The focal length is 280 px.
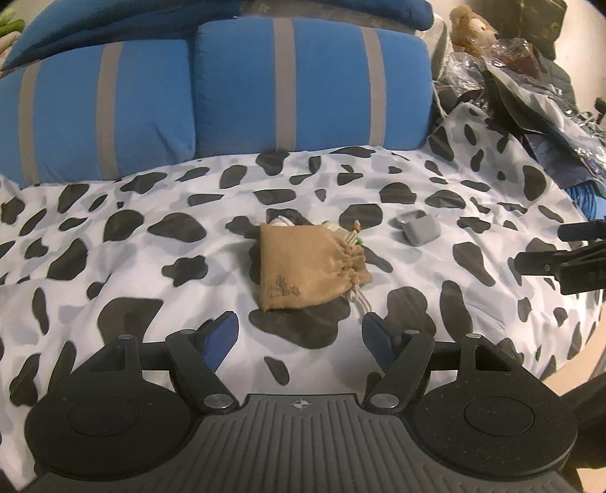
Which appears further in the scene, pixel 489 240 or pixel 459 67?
pixel 459 67

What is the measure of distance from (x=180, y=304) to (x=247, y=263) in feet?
0.33

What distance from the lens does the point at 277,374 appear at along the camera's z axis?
228 millimetres

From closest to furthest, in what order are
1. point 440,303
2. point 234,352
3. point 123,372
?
point 123,372
point 234,352
point 440,303

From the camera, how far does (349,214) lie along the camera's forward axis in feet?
1.42

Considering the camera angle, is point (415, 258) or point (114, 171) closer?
point (415, 258)

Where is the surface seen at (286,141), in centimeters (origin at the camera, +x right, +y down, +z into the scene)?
(-3.0, -24.3, 58.0)

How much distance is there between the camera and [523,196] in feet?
1.54

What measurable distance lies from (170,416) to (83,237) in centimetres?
41.7

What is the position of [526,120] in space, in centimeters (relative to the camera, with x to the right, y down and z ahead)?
(56.8, -33.3, 47.9)

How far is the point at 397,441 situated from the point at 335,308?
25.4cm

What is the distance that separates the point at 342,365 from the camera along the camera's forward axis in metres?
0.24

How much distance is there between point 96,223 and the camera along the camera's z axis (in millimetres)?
361

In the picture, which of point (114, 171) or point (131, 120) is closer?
point (131, 120)

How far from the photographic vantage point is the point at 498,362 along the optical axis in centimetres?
7.0

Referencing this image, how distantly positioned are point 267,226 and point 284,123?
1.129 ft

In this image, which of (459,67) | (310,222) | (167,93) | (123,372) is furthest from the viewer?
(459,67)

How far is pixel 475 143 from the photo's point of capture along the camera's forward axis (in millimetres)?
574

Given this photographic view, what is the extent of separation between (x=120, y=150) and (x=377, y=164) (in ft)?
1.77

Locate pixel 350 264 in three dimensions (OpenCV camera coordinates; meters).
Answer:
(0.058, 0.013, 0.326)

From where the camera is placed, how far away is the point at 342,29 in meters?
0.50

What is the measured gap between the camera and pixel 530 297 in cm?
31.8

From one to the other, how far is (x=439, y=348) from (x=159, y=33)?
2.285 feet
